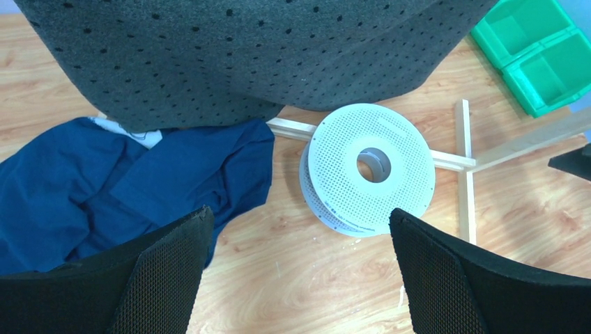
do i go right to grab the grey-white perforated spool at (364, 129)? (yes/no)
yes
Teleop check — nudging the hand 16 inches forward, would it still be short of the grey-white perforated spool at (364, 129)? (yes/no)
no
